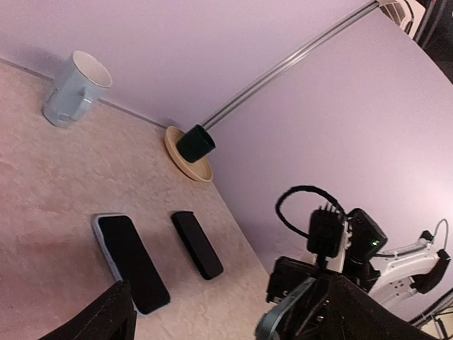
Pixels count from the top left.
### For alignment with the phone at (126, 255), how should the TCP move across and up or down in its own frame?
The gripper should go 0.138 meters left and 0.153 meters down.

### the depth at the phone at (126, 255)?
0.310 meters from the camera.

